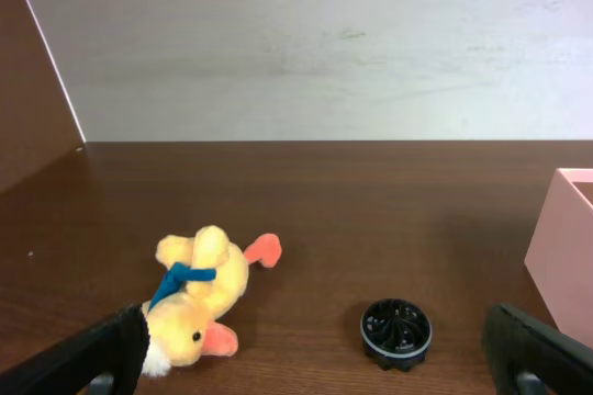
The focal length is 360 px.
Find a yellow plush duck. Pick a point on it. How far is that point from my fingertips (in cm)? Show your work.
Where the fingertips would meet: at (314, 324), depth: about 9.5 cm
Yellow plush duck: at (204, 261), depth: about 27.7 cm
Ahead = object depth - fingertip depth = 27.7 - 9.5 = 18.2 cm
Right of the fingertips: about -8.7 cm
Down from the fingertips: about 1.5 cm
Distance = sqrt(ahead^2 + right^2 + down^2) = sqrt(18.2^2 + (-8.7)^2 + 1.5^2) = 20.2 cm
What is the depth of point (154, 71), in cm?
60.6
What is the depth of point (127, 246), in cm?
40.5
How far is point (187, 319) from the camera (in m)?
0.249
